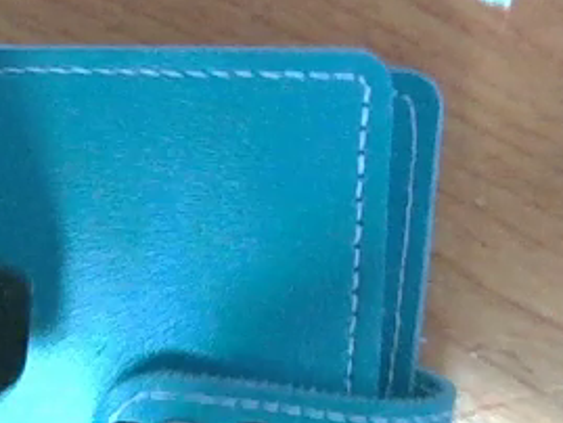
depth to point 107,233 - 4.2 in
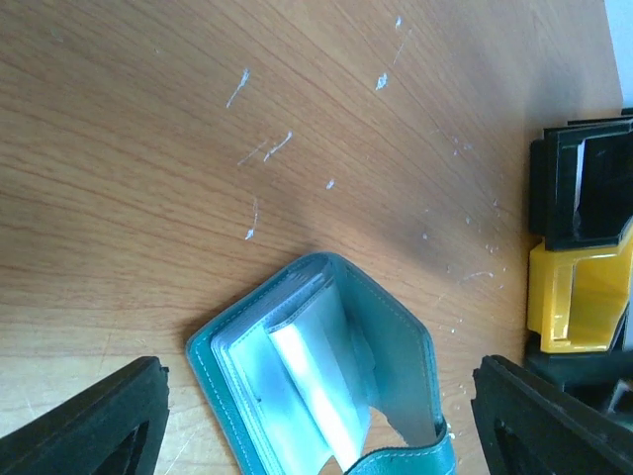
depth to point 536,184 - 15.9 in
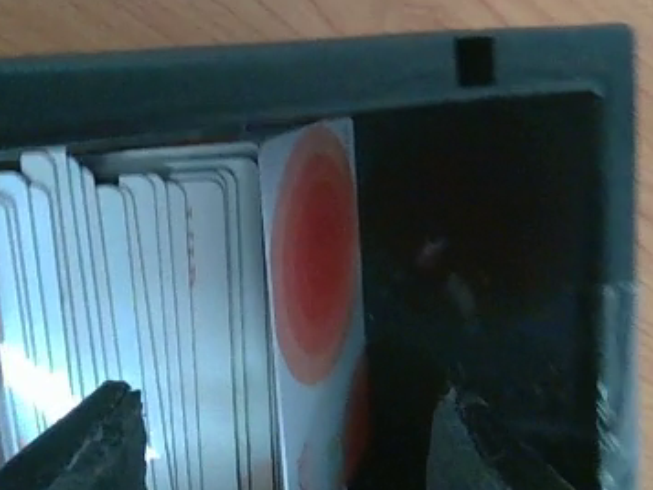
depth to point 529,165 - 4.9 in
